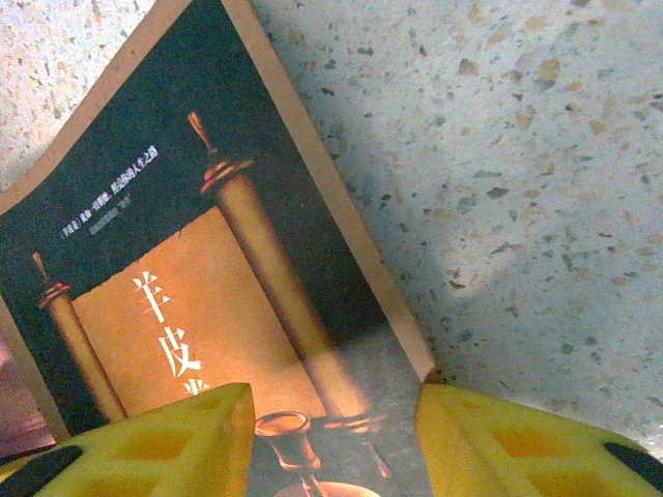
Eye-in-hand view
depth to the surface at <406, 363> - 0.090 m
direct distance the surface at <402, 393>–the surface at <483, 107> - 0.063 m
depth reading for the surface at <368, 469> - 0.100 m
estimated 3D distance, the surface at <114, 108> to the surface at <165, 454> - 0.089 m
